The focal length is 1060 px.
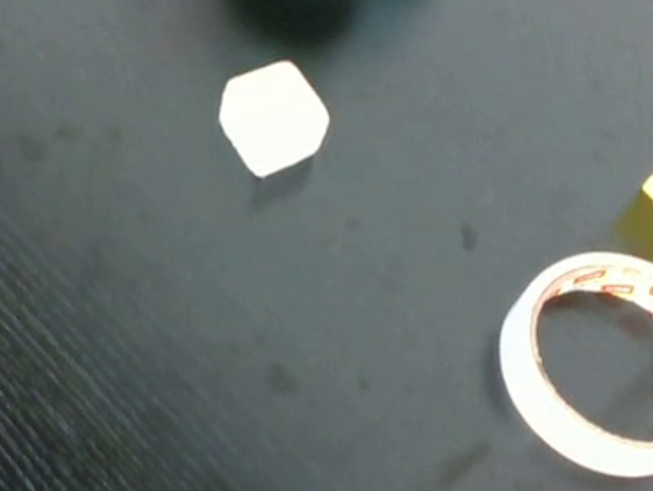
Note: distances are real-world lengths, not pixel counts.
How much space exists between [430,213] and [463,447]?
0.354 feet

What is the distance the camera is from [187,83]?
47.7 cm

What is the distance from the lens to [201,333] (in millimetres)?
417

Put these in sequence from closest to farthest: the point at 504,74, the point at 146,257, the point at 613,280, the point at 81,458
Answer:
1. the point at 81,458
2. the point at 146,257
3. the point at 613,280
4. the point at 504,74

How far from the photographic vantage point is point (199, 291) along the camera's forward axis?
426mm

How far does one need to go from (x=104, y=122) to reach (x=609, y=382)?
239 mm

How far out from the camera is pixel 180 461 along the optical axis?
1.272 ft

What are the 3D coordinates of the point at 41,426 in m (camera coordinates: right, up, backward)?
(-0.104, -0.067, -0.381)

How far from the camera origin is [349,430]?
1.352 ft

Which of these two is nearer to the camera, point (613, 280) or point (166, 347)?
point (166, 347)

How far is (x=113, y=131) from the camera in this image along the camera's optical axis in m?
0.454

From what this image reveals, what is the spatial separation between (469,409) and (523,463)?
0.029 meters

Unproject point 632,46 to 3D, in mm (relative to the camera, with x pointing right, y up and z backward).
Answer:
(151, 98, -557)

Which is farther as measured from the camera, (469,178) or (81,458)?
(469,178)

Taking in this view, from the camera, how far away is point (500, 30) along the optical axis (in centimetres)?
54.1

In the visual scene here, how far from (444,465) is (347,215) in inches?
4.53

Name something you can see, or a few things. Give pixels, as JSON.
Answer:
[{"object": "tape ring", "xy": [622, 366]}]

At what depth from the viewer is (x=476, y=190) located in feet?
1.598
